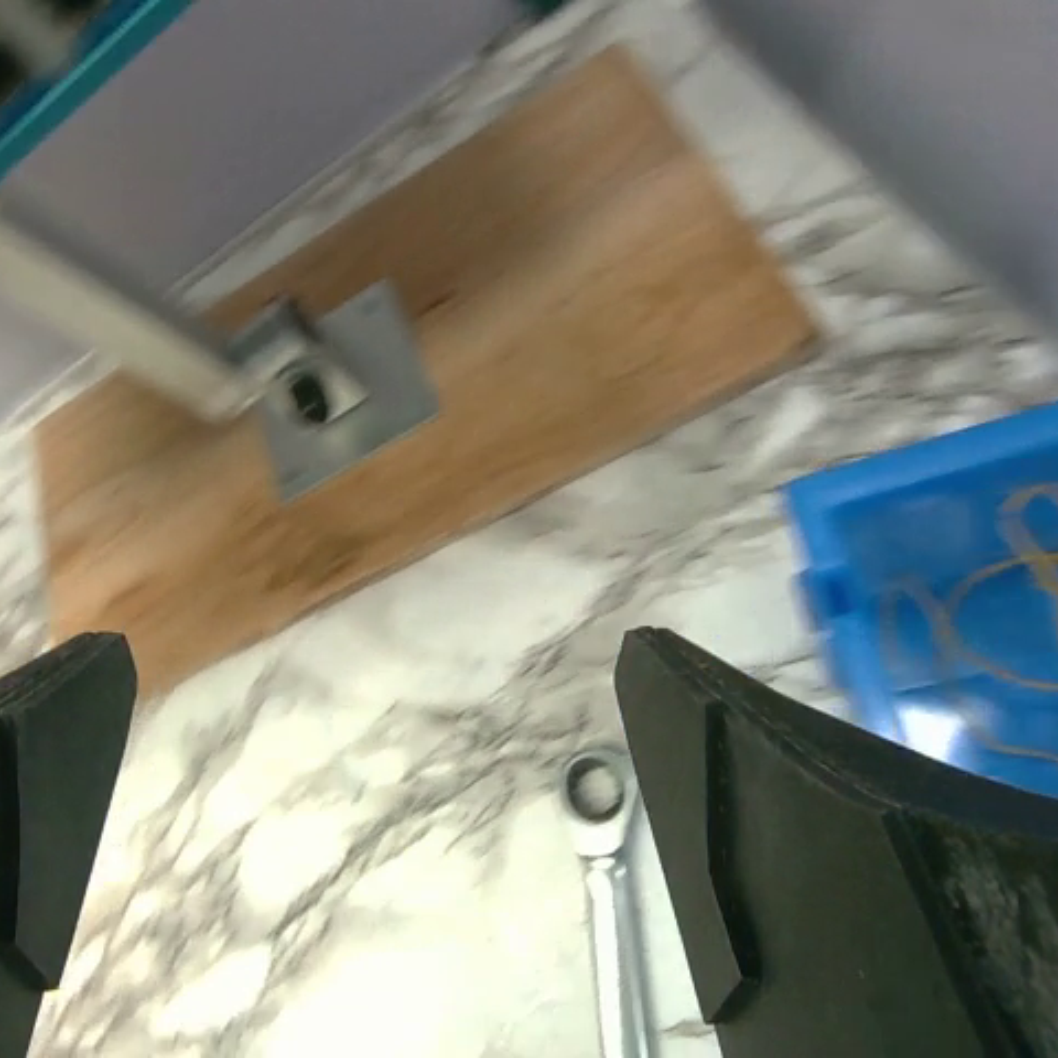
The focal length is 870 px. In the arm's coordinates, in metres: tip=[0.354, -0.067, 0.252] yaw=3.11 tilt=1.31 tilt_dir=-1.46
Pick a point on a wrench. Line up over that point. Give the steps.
Wrench: pixel (596, 781)
Going straight down, the gripper lands at: (664, 792)
Gap right in the picture ≈ -0.027 m
Gap up in the picture ≈ 0.006 m
Picture right, in the arm's axes = (cos(yaw), sin(yaw)) = (cos(3.11), sin(3.11)) = (-1.000, 0.032)
Picture up, in the arm's axes = (-sin(yaw), cos(yaw)) = (-0.032, -1.000)
Move = gap right × picture right + gap up × picture up = -0.027 × (-1.000, 0.032) + 0.006 × (-0.032, -1.000) = (0.027, -0.007) m
Target = tip + move = (0.354, -0.067) + (0.027, -0.007) = (0.381, -0.074) m
Distance to move = √(0.027² + (-0.007)²) = 0.028 m
Lined up to begin with (within 0.02 m)? 0.028 ≥ 0.02, so no
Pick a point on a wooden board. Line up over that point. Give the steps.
Wooden board: pixel (591, 296)
Going straight down, the gripper lands at: (664, 792)
Gap right in the picture ≈ -0.003 m
Gap up in the picture ≈ 0.231 m
Picture right, in the arm's axes = (cos(yaw), sin(yaw)) = (cos(3.11), sin(3.11)) = (-1.000, 0.032)
Picture up, in the arm's axes = (-sin(yaw), cos(yaw)) = (-0.032, -1.000)
Move = gap right × picture right + gap up × picture up = -0.003 × (-1.000, 0.032) + 0.231 × (-0.032, -1.000) = (-0.004, -0.231) m
Target = tip + move = (0.354, -0.067) + (-0.004, -0.231) = (0.350, -0.298) m
Distance to move = √((-0.004)² + (-0.231)²) = 0.231 m
Lined up to begin with (within 0.02 m)? 0.231 ≥ 0.02, so no
